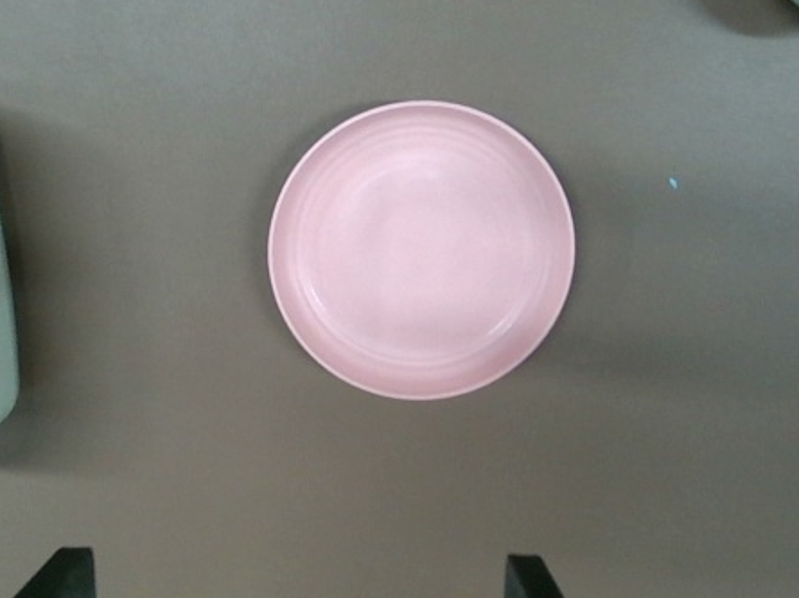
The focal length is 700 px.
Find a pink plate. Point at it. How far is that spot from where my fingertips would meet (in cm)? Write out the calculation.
Where the fingertips would meet: pixel (301, 592), depth ~ 16.4 cm
Pink plate: pixel (421, 241), depth ~ 47.1 cm
Ahead = object depth - fingertip depth = 47.1 - 16.4 = 30.7 cm
Right of the fingertips ~ 6.2 cm
Down from the fingertips ~ -12.1 cm
Total distance = sqrt(ahead**2 + right**2 + down**2) = sqrt(30.7**2 + 6.2**2 + (-12.1)**2) = 33.6 cm
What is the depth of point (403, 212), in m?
0.47
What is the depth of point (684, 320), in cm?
47.9
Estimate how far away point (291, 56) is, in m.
0.44
